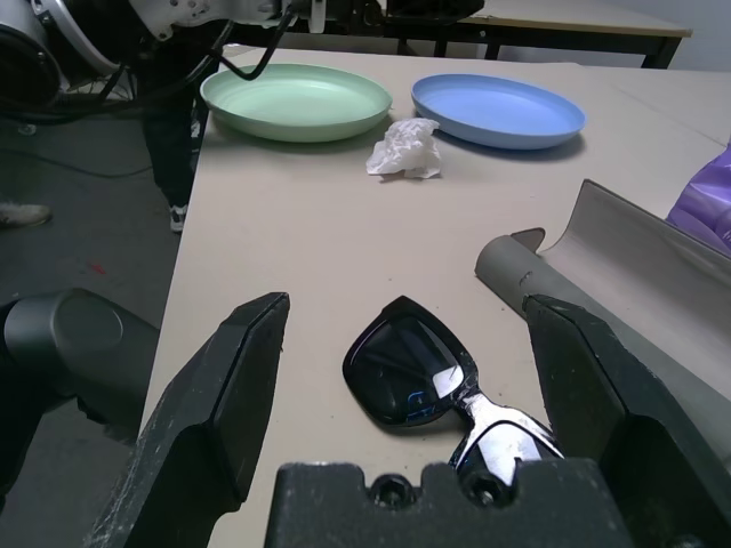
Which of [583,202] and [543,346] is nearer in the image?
[543,346]

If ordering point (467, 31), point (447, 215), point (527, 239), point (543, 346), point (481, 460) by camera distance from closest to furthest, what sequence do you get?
point (543, 346)
point (481, 460)
point (527, 239)
point (447, 215)
point (467, 31)

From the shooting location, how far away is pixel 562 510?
5.7 cm

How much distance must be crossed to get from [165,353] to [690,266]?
274 millimetres

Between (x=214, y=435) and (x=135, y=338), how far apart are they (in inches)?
13.66

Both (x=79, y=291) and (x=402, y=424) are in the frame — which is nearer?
(x=402, y=424)

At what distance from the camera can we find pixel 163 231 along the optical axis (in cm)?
144.8

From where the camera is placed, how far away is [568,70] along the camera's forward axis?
731mm

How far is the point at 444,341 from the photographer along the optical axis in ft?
0.67

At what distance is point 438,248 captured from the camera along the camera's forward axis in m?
0.30

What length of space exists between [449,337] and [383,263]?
8.6 centimetres

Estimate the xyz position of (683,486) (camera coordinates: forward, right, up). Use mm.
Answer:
(69, 49, -34)

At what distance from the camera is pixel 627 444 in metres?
0.08

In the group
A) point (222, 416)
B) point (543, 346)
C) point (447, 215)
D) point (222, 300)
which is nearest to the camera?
point (222, 416)

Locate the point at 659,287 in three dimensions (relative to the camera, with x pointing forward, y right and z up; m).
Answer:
(0.260, 0.172, -0.010)

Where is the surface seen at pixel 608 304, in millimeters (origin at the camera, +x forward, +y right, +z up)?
(264, 144, -20)

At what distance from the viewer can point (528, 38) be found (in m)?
1.12

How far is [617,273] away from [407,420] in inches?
7.10

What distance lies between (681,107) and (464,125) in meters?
0.42

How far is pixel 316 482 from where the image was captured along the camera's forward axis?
0.205 ft

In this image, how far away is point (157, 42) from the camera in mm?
333

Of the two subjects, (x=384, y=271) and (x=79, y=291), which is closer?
(x=384, y=271)

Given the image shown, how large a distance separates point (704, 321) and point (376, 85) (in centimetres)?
38.0
